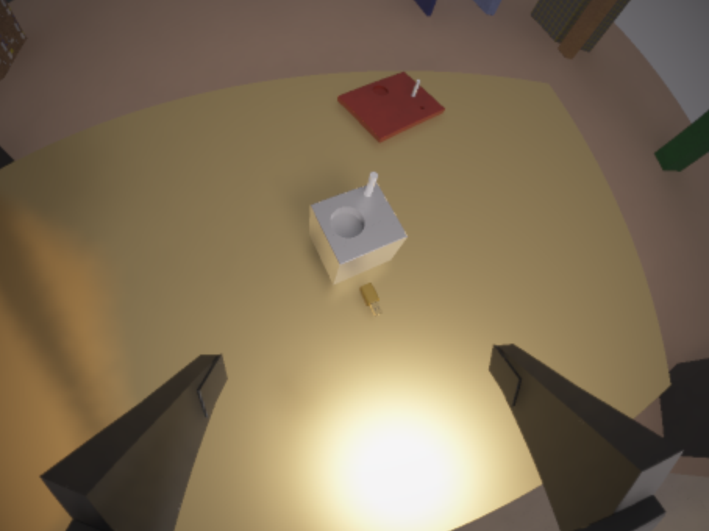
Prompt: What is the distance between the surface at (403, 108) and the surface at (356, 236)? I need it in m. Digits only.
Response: 0.23

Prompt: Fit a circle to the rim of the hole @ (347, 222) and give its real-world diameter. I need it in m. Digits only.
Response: 0.03

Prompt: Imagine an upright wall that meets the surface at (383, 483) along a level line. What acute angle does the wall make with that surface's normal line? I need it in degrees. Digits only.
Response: 0

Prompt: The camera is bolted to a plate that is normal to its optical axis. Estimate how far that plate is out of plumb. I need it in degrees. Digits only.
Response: 70

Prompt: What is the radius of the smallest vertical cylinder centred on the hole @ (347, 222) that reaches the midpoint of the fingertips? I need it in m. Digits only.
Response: 0.13

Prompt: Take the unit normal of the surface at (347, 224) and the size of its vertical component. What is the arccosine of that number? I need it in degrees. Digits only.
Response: 1

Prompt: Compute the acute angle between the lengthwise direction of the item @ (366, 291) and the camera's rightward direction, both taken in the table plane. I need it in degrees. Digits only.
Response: 65

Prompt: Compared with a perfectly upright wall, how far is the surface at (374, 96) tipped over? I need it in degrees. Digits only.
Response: 83

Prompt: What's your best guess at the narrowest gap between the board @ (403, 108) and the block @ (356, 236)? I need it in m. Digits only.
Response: 0.10

